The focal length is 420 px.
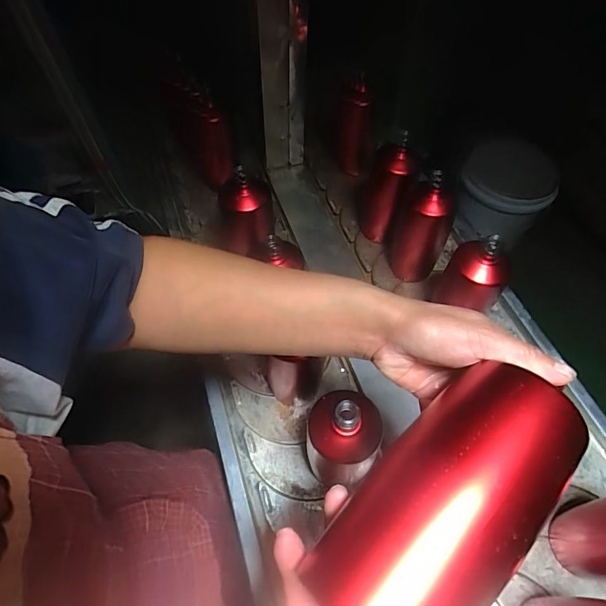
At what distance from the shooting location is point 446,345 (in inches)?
10.71

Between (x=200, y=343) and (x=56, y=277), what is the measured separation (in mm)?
115

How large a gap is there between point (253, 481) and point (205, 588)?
0.618 feet

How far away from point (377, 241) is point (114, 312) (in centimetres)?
56.9

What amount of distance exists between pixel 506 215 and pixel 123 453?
1344 millimetres

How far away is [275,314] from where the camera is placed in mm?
306

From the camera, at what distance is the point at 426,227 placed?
2.063 ft

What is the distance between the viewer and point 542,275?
1.446 m

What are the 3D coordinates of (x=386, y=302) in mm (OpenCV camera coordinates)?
(59, 0, 294)

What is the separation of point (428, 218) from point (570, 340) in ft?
3.713

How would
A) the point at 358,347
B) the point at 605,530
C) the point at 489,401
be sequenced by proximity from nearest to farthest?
the point at 489,401, the point at 358,347, the point at 605,530

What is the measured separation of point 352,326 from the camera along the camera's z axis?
0.303 metres

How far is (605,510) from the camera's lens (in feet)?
1.501

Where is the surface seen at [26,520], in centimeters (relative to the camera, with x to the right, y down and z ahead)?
(-12.5, 9.9, 18.9)

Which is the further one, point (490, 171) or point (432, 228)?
point (490, 171)

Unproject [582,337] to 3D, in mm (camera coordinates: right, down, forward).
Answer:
(941, 116, 1407)

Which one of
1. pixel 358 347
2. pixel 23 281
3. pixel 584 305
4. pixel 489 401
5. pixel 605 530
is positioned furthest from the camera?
pixel 584 305

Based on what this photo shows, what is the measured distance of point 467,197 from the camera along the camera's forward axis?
1.348 metres

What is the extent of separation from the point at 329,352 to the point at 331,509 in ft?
0.359

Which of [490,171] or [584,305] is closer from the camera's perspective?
[490,171]

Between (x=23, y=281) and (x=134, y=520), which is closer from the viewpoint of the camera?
(x=23, y=281)

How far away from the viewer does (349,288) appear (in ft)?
0.997

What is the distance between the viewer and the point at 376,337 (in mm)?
298
